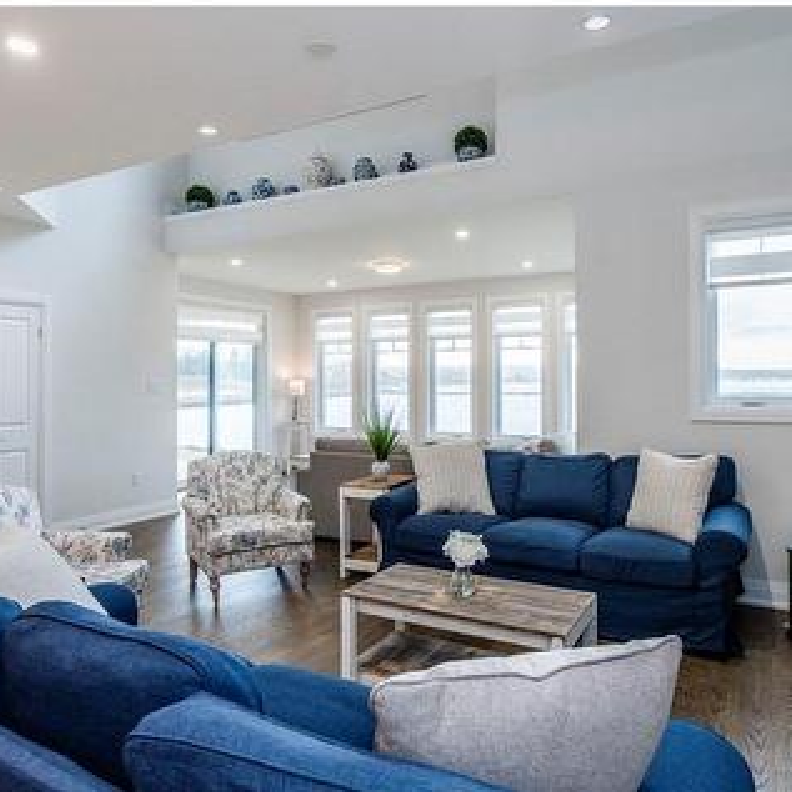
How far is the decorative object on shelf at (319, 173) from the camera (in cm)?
568.0
